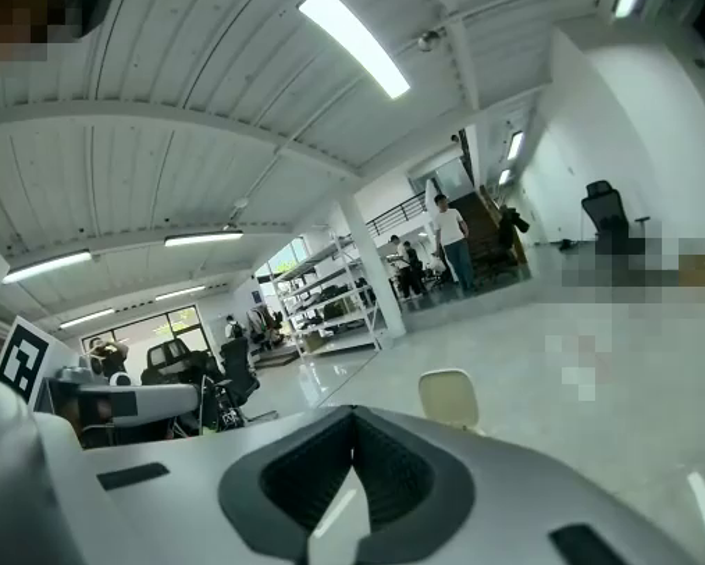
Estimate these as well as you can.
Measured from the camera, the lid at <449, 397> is 0.573 m away.
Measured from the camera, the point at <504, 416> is 0.871 m away.
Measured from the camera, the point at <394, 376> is 1.992 m away.
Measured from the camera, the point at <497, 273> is 3.382 m away.
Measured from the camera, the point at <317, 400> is 2.089 m away.
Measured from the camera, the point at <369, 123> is 2.363 m away.
